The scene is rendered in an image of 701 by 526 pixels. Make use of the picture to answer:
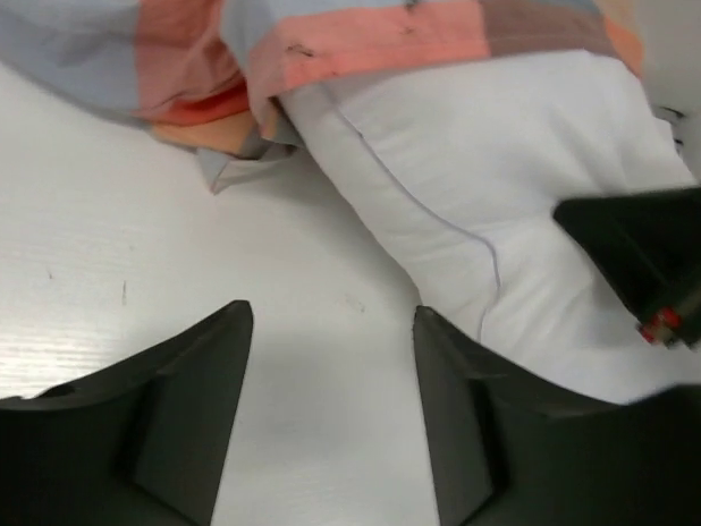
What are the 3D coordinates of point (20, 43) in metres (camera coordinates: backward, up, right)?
(-0.298, 0.149, -0.224)

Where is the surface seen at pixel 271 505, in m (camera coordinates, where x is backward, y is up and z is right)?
(-0.317, -0.175, -0.056)

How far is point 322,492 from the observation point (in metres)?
0.335

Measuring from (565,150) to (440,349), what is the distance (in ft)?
0.666

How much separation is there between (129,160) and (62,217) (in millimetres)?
61

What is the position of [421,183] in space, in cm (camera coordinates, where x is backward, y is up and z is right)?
(-25.8, 4.7, 4.2)

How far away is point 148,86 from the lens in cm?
31.4

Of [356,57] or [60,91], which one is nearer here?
[356,57]

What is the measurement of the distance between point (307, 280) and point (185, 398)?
27.3 centimetres

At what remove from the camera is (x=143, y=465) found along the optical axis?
2.84 inches

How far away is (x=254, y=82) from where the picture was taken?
23.7 cm

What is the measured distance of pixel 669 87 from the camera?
68.7 cm

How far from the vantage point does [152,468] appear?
75 mm

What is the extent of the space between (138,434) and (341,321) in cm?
30.1

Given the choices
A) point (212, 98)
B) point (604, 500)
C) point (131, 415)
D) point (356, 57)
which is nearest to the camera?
point (604, 500)

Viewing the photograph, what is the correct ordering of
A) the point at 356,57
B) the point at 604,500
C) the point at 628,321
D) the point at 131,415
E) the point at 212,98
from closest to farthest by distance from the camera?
the point at 604,500, the point at 131,415, the point at 356,57, the point at 628,321, the point at 212,98

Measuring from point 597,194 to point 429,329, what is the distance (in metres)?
0.202

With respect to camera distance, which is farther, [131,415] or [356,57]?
[356,57]

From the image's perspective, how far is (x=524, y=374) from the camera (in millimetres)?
85

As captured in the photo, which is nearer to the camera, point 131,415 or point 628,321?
point 131,415

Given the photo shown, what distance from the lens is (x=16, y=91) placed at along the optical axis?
29.9 centimetres

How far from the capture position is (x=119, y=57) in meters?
0.309

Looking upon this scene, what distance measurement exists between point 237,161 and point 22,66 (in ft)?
0.515
